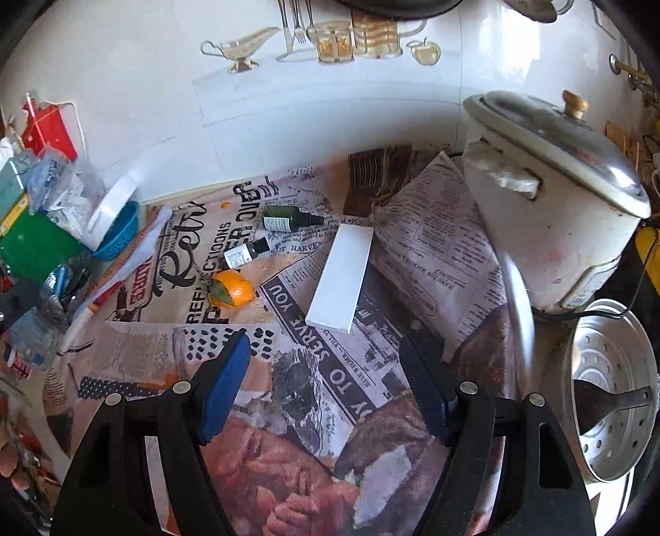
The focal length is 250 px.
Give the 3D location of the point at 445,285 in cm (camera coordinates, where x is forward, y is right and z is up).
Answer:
(22.6, 11.9, -1.3)

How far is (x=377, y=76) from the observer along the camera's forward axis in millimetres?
284

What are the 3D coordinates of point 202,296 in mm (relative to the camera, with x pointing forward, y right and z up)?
(322, -165, -33)

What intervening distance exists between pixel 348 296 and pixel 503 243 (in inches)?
6.74

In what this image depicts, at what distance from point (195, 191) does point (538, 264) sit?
56.0 cm

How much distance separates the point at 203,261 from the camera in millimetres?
368

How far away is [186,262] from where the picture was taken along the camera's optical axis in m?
0.373

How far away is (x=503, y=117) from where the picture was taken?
0.457 feet

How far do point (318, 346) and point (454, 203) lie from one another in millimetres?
208

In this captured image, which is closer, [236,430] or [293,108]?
[236,430]

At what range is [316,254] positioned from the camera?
0.345 meters

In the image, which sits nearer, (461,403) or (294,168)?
(461,403)

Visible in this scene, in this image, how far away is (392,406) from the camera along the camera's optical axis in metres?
0.208

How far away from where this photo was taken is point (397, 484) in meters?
0.157

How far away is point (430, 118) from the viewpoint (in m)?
0.323

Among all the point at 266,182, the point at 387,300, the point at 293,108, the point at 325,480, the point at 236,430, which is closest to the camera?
the point at 325,480

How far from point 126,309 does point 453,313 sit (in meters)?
0.462

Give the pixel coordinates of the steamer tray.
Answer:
(624, 357)
